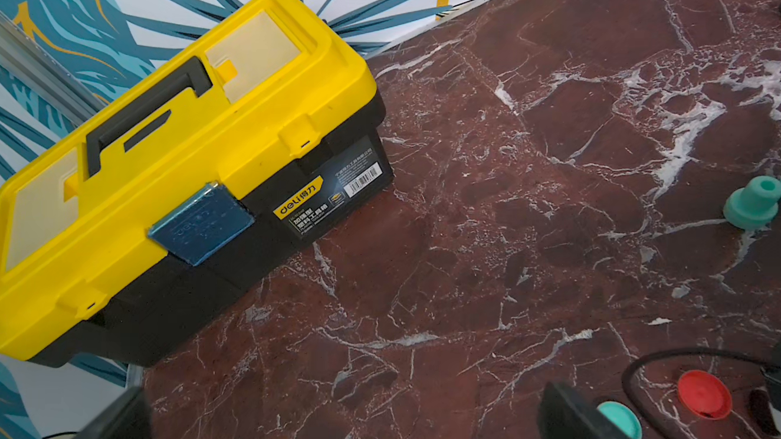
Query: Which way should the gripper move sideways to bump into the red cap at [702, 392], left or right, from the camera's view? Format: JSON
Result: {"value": "right"}
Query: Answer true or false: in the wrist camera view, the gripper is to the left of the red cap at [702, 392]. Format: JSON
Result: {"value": "true"}
